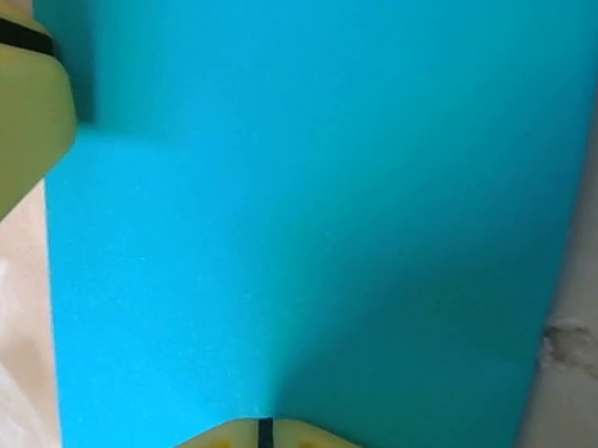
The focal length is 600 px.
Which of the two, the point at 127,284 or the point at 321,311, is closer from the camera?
the point at 321,311

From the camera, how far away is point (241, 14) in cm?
8.0

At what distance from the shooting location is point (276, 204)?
0.274 feet

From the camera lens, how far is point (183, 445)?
0.262 feet

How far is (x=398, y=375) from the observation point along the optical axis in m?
0.078

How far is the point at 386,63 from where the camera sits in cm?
6.9

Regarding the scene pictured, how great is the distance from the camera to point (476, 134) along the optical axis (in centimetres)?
6.5

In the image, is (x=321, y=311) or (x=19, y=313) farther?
(x=19, y=313)

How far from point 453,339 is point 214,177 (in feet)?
0.136

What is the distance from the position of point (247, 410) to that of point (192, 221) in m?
0.032

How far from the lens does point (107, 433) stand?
0.420 ft

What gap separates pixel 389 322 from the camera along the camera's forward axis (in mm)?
77

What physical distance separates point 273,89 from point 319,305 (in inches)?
1.18

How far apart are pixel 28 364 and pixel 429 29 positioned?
13.0 centimetres

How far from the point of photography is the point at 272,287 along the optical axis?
0.088 m

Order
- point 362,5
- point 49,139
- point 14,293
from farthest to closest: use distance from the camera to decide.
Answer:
1. point 14,293
2. point 49,139
3. point 362,5

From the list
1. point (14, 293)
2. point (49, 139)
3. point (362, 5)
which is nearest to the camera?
point (362, 5)

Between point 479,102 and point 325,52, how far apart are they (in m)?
0.020

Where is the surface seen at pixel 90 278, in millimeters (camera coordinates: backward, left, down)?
(-117, 42, 11)

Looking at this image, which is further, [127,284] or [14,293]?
[14,293]

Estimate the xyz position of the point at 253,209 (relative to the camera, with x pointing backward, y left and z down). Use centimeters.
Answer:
(-8.7, 0.7, -0.2)

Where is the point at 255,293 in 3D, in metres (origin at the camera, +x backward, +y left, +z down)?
(-0.090, 0.007, 0.010)

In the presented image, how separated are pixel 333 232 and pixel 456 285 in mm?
17
